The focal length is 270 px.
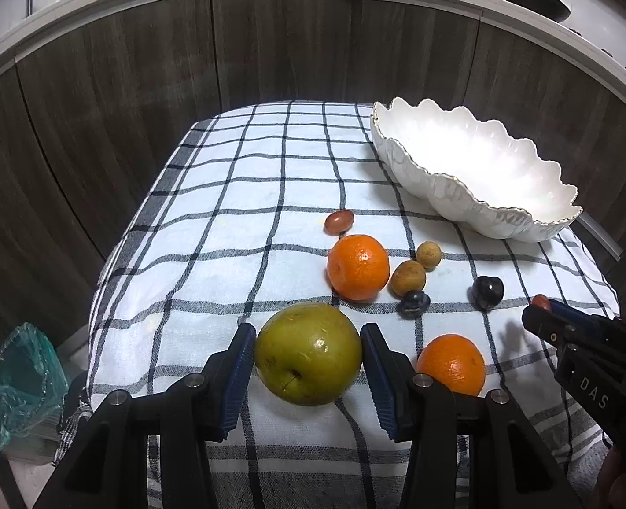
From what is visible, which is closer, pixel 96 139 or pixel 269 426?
pixel 269 426

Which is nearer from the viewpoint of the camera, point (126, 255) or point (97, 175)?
point (126, 255)

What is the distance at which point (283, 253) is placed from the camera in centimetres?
21.3

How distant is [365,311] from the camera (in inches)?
7.18

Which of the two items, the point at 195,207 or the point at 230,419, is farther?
the point at 195,207

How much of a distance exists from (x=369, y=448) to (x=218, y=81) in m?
0.647

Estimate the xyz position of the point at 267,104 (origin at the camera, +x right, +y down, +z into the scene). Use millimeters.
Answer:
(-84, -286, 454)

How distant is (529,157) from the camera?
28.7cm

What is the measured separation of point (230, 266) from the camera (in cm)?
20.3

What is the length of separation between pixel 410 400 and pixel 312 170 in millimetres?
271

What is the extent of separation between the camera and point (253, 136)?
35.3 centimetres

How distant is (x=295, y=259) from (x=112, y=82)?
48.1 cm

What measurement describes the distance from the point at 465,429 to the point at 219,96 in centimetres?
65.3

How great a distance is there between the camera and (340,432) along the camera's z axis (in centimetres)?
12.6

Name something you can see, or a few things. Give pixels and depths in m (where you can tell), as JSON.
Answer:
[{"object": "checked cloth", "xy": [232, 208], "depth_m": 0.248}, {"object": "teal net bag", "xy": [12, 384]}, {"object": "big green-yellow fruit", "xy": [309, 354], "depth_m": 0.095}]

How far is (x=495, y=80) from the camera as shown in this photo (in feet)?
1.400

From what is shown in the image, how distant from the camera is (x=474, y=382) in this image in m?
0.117

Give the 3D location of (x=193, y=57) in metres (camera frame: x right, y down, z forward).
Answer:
(-0.237, -0.400, 0.399)
